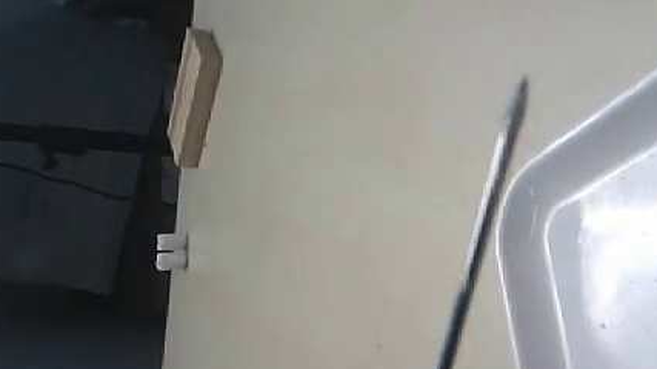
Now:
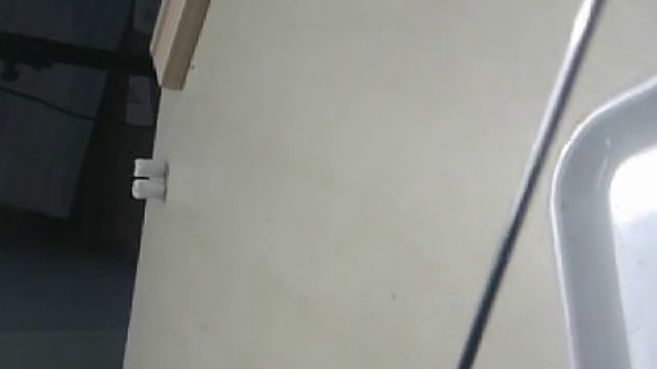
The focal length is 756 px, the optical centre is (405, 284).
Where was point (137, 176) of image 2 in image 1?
[160, 249]
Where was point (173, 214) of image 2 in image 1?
[194, 283]
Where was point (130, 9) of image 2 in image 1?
[161, 94]
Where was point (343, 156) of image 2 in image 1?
[332, 218]
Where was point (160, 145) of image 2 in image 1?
[181, 219]
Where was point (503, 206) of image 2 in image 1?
[463, 255]
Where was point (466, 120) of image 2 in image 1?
[429, 179]
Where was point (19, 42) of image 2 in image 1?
[57, 133]
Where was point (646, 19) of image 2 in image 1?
[564, 79]
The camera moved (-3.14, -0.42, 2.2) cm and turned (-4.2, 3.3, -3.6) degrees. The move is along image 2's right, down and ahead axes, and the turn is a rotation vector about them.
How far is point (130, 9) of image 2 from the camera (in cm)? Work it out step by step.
Match in image 1: (161, 94)
Lens distortion: small
Without the rotation = (161, 94) rotated by (4.2, -3.3, 3.6) degrees = (121, 12)
Parallax in x = 121 - 130 = -9 px, too small to triangulate
Depth by eye ≈ 169.1 cm
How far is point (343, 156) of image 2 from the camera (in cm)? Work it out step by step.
Match in image 1: (332, 218)
Lens distortion: small
Without the rotation = (332, 218) rotated by (4.2, -3.3, 3.6) degrees = (293, 155)
Parallax in x = 293 - 343 = -50 px
Pixels from centre = 293 - 405 = -112 px
Depth = (focal length * move right - pixels from centre * move ahead) / parallax = (756 * (-3.14) - (-112) * 2.2) / (-50) = (-2373.84 - (-246.4)) / (-50) = -2127.44 / (-50) = 42.5 cm
